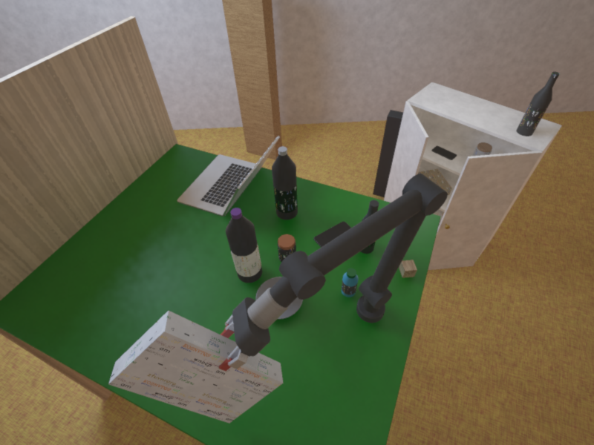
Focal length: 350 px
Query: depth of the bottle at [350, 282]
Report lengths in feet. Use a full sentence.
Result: The distance between the lens and the bottle at [350, 282] is 3.6 ft.
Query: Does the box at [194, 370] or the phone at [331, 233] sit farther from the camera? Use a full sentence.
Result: Of the box at [194, 370] and the phone at [331, 233], the camera is farther from the phone.
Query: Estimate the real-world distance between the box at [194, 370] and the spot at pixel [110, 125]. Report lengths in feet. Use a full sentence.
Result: The estimated distance from the spot at pixel [110, 125] to the box at [194, 370] is 3.6 ft.
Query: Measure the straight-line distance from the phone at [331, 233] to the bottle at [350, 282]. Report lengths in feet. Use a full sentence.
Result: The direct distance between the phone at [331, 233] and the bottle at [350, 282] works out to 0.9 ft.
